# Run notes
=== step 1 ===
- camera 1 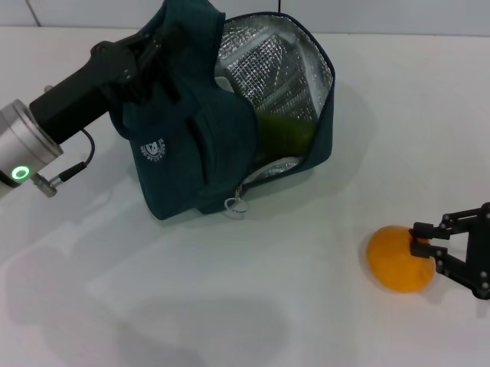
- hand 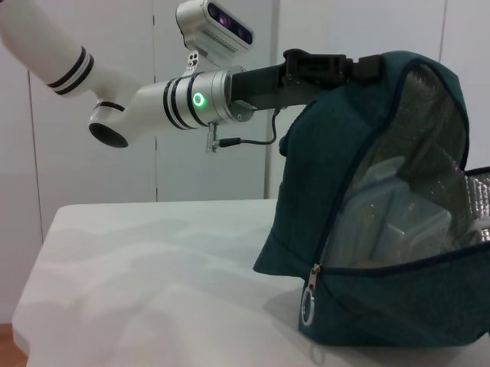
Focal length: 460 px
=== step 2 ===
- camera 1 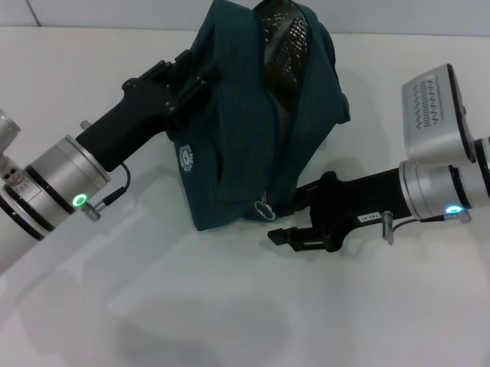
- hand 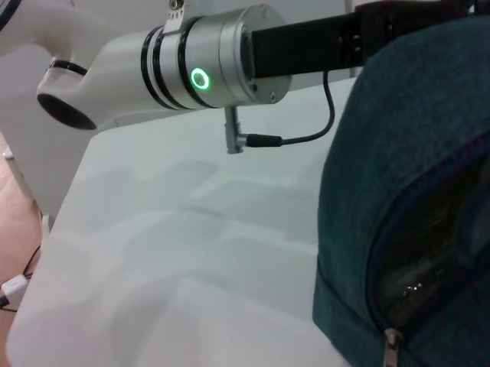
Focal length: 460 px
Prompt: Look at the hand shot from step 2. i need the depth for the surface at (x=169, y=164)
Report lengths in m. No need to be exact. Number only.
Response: 0.5

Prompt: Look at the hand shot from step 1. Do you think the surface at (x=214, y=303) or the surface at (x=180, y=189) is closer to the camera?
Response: surface at (x=214, y=303)

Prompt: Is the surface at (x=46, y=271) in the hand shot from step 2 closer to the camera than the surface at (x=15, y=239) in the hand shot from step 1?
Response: Yes.

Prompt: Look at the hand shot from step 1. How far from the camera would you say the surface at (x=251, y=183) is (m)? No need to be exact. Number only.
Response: 1.5

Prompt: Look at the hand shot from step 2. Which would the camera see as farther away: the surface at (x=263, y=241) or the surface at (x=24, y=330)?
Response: surface at (x=263, y=241)

